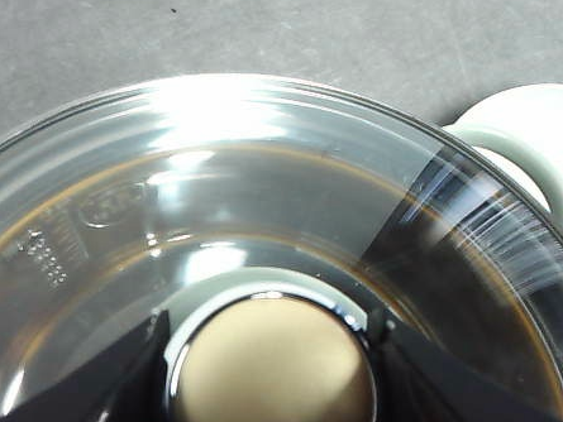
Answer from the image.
1. Distance from camera: which is greater, the spot at 29,114 or the spot at 100,249?
The spot at 29,114.
2. Distance from camera: which is greater, the spot at 314,306 or the spot at 33,84?
The spot at 33,84.
3. Distance from camera: which is greater, the spot at 182,274 or the spot at 233,282?
The spot at 182,274.
4. depth from camera for the spot at 223,120
Roughly 7.2 inches.
5. Checking: how far is the spot at 314,306 from the spot at 233,282?
Roughly 1.7 inches.
